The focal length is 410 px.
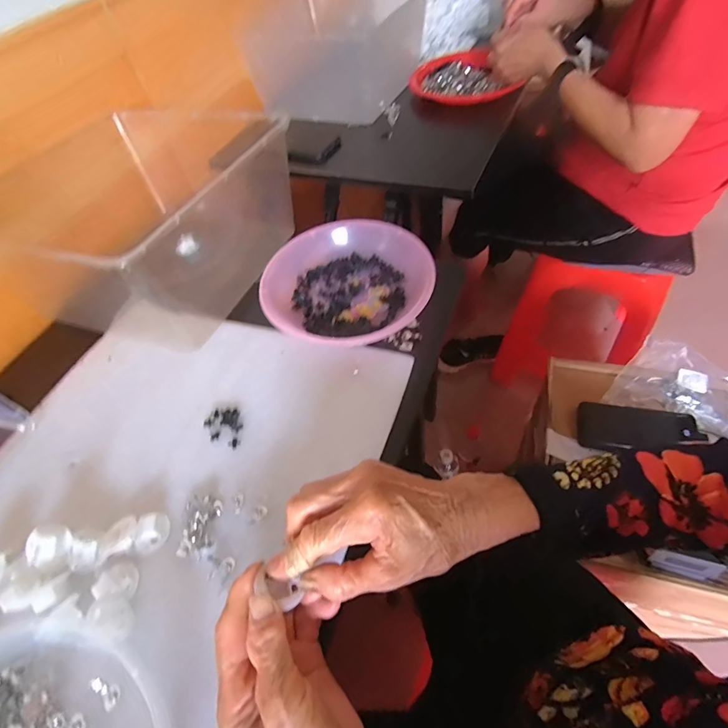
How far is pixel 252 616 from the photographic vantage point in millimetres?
242

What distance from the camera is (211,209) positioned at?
56.4cm

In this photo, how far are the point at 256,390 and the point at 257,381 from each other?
0.013 m

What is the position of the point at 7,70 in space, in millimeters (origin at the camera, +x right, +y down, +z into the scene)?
(-403, -332, 459)

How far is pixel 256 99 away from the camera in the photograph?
2.645 ft

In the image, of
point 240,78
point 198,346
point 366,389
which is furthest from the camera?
point 240,78

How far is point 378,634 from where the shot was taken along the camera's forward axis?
2.065 ft

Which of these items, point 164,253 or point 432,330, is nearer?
point 164,253

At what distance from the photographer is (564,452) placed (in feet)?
2.012

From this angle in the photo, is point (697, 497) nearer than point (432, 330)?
Yes

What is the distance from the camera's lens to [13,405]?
1.313 feet

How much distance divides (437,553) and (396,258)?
33.9 centimetres

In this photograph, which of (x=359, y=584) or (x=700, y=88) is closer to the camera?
(x=359, y=584)

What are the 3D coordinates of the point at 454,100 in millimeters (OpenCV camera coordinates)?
(170, -497, 766)

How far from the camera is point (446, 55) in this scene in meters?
0.859

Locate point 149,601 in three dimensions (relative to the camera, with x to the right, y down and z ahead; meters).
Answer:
(-0.160, 0.177, 0.302)

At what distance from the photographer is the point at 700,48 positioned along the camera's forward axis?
51.0cm

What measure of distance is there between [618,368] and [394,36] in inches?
31.99

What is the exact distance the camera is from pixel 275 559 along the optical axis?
26.8 centimetres

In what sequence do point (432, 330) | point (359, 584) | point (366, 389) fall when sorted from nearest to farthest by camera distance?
point (359, 584), point (366, 389), point (432, 330)

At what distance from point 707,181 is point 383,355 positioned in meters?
0.644

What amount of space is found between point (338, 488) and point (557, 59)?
758 millimetres

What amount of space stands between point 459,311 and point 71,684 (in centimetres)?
116.5
